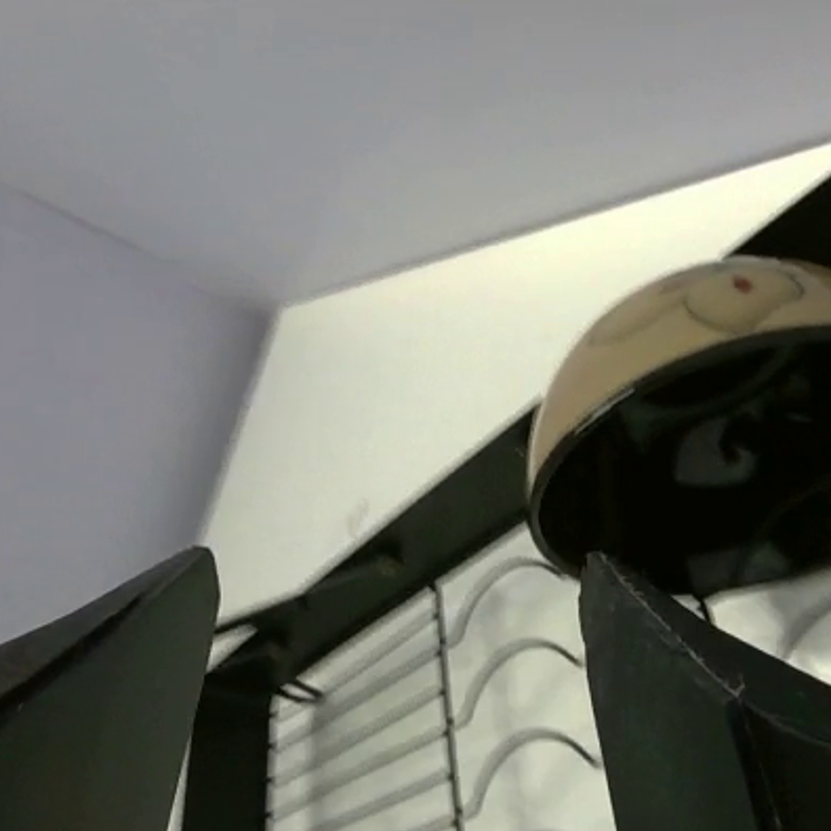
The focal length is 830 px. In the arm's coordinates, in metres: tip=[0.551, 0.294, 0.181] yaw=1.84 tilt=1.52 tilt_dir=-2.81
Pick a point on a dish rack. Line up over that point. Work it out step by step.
Dish rack: at (398, 815)
Spot straight below the gripper: (826, 729)
Gap right in the image ≈ -0.198 m
Gap up in the image ≈ 0.013 m (measured parallel to the ground, though from here the point appears below the landing spot)
Image right, in the arm's axes = (cos(yaw), sin(yaw)) = (cos(1.84), sin(1.84)) = (-0.266, 0.964)
Image up, in the arm's axes = (-sin(yaw), cos(yaw)) = (-0.964, -0.266)
Move = gap right × image right + gap up × image up = -0.198 × (-0.266, 0.964) + 0.013 × (-0.964, -0.266) = (0.040, -0.194) m
Goal = tip + move = (0.551, 0.294) + (0.040, -0.194) = (0.591, 0.100) m
Distance to move = √(0.040² + (-0.194)²) = 0.198 m
Lined up to begin with (within 0.02 m)? 0.198 ≥ 0.02, so no
